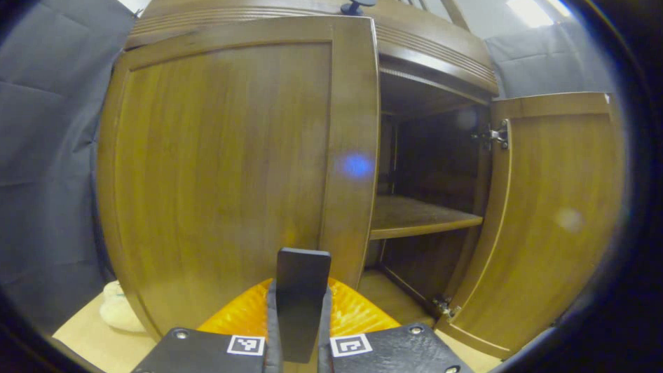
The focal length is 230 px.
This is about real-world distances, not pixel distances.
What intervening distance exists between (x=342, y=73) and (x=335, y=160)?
0.223 feet

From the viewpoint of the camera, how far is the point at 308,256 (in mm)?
126

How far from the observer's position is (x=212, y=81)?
0.12 m

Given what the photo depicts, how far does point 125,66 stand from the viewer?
101 mm

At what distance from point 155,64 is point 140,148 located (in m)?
0.08

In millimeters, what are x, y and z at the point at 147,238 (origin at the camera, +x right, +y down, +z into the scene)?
(-140, 52, 128)

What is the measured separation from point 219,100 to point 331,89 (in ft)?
0.26

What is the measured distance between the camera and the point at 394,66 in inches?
8.31

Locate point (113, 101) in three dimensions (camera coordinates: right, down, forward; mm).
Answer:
(-177, -78, 105)

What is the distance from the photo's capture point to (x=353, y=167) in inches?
5.59

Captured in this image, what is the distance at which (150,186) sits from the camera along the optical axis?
0.13m

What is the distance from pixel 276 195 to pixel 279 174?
0.62 inches

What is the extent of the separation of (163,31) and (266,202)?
19.5 centimetres

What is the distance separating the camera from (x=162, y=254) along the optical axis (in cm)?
13.2

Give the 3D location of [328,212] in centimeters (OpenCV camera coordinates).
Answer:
(-0.2, 1.9, 14.4)

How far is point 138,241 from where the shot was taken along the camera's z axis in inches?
4.96

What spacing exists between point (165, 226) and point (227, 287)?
73 mm

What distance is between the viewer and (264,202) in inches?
5.58
